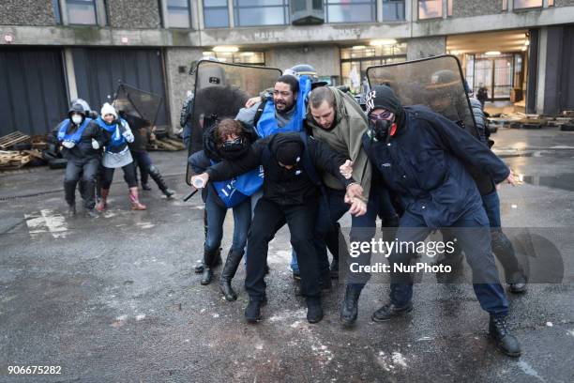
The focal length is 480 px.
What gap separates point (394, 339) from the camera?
3.43m

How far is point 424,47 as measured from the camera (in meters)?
19.2

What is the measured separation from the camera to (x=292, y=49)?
19.3 metres

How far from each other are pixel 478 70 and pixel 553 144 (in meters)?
18.7

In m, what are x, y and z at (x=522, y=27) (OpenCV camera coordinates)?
(8.87, -6.15, 18.12)

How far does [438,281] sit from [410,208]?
133 cm

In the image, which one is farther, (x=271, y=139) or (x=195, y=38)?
(x=195, y=38)

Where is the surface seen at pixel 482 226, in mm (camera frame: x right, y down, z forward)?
(1310, 236, 3229)

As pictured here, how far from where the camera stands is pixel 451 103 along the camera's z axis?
12.5ft

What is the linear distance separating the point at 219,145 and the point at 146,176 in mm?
5766

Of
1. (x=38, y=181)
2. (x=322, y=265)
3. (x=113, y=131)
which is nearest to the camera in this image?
(x=322, y=265)

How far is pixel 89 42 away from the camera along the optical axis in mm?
15891

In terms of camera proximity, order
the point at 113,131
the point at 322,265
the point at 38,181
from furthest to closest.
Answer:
the point at 38,181 → the point at 113,131 → the point at 322,265

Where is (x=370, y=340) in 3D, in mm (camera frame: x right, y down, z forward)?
(589, 1055, 3422)

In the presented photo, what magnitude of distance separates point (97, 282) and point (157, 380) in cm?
208

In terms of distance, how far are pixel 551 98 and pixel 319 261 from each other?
59.0 ft

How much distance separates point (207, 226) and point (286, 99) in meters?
1.56

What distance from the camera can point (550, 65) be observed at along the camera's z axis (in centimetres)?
1828

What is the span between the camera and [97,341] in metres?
3.61

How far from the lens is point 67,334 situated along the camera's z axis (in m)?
3.74

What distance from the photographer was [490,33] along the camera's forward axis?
63.1ft

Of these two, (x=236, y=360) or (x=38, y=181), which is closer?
(x=236, y=360)

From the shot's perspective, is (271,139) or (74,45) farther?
(74,45)
